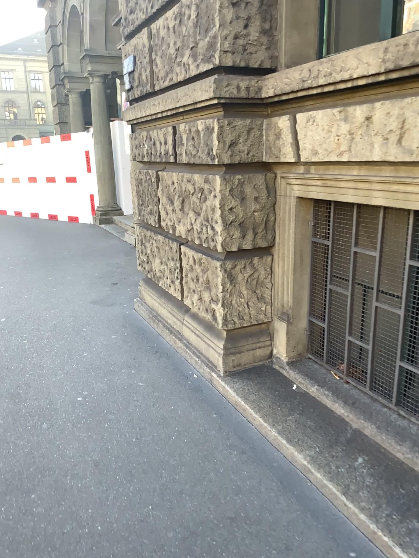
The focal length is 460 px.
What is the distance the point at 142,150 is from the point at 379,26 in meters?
1.93

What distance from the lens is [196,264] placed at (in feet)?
10.3

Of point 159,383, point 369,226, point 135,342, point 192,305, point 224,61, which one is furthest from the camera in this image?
point 135,342

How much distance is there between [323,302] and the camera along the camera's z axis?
280 cm

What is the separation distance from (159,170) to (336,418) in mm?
2193

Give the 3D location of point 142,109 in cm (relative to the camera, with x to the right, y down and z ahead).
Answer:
(-54, -132, 372)

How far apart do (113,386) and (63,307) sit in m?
1.86

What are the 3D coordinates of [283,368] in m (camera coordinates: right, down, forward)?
(0.46, 0.59, 2.85)

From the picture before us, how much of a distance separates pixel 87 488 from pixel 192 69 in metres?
2.36

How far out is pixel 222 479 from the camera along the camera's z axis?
212 cm

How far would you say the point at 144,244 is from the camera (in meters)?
4.10

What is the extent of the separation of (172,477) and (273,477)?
47cm

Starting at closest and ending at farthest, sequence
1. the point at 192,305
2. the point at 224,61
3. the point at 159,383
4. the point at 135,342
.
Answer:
the point at 224,61, the point at 159,383, the point at 192,305, the point at 135,342

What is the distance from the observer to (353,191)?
2.19 metres

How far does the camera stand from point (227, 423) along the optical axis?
8.38 feet

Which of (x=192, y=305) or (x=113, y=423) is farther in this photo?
(x=192, y=305)

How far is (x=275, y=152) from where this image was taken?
2541 millimetres

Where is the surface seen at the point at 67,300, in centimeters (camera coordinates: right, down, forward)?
(-148, 29, 484)

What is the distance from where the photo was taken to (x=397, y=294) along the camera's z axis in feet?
7.19

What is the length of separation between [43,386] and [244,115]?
2.17 metres

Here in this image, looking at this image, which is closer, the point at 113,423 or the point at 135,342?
the point at 113,423

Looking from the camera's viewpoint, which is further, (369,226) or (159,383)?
(159,383)

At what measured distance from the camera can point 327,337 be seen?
2.80 meters
